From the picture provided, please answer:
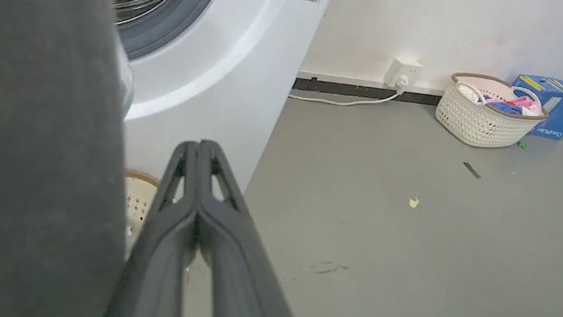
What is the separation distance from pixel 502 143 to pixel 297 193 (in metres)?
0.863

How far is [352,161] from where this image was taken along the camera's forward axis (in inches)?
42.34

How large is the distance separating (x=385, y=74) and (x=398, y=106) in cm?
13.5

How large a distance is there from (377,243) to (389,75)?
681mm

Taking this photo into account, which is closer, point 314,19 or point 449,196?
point 314,19

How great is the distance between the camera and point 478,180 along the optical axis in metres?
1.213

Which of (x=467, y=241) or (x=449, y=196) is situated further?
(x=449, y=196)

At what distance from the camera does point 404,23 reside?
1.225 meters

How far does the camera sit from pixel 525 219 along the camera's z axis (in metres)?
1.133

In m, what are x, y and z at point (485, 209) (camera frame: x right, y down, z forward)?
(0.525, 0.130, 1.111)

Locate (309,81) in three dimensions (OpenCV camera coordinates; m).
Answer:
(0.086, -0.249, 1.250)

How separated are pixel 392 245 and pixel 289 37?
1.882ft

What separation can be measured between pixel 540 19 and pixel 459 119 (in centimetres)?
42.4

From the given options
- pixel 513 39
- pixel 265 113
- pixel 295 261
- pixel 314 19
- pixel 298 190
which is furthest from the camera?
pixel 513 39

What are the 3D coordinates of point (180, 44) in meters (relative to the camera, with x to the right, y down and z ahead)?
(-0.128, -0.145, 0.465)

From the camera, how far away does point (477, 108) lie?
131.5 cm

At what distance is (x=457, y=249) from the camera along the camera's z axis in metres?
0.953

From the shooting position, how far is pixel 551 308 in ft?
2.960

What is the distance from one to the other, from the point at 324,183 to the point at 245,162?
0.384 metres

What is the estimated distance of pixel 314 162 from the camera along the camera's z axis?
1011mm

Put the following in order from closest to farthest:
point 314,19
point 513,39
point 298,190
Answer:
point 314,19, point 298,190, point 513,39

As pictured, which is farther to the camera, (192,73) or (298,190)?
(298,190)

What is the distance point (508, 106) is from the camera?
4.402 ft
